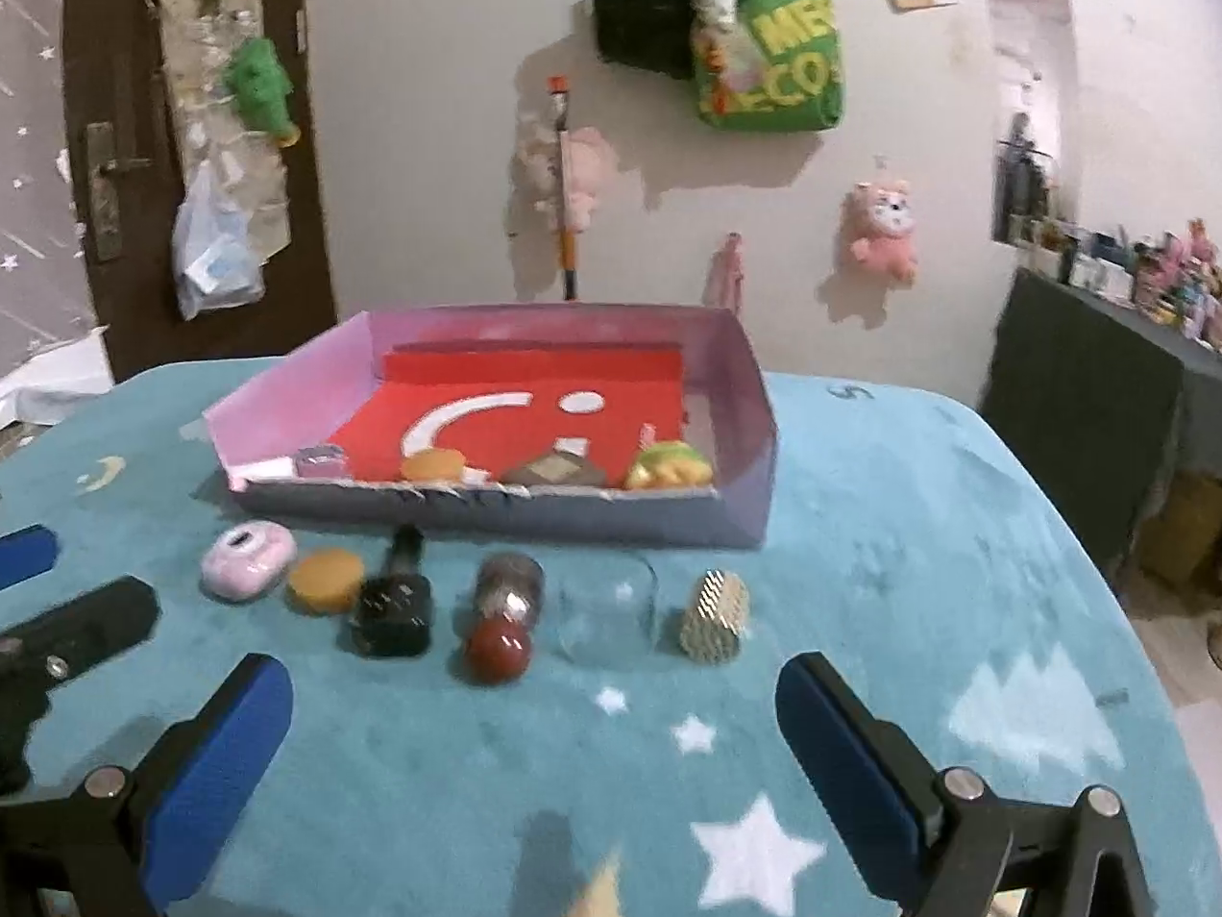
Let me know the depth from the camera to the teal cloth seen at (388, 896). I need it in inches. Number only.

5.8

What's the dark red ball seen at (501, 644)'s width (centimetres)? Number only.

2.5

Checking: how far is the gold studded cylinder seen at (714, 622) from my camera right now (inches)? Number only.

8.4

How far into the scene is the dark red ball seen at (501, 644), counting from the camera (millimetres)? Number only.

216

